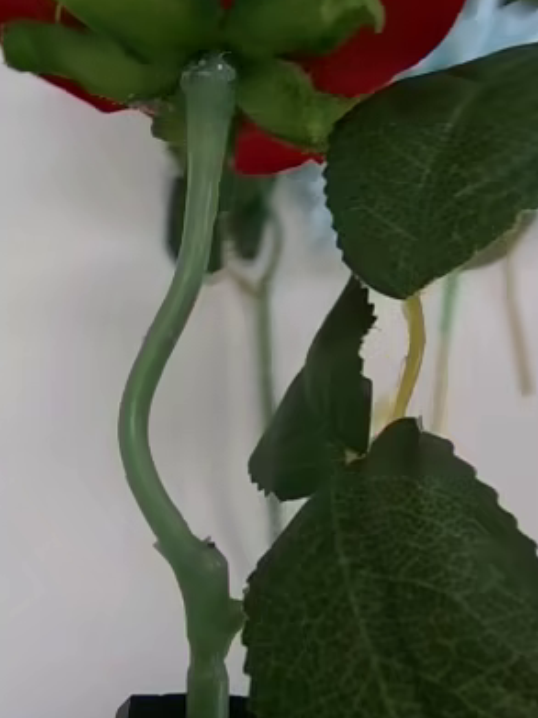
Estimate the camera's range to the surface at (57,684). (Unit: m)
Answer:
0.297 metres
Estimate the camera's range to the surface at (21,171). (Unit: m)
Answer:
0.309 metres
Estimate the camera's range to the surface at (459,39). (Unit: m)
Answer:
0.308 metres
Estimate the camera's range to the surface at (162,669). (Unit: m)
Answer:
0.317 metres
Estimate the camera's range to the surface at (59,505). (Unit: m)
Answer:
0.304 metres
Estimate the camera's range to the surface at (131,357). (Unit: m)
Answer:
0.324 metres
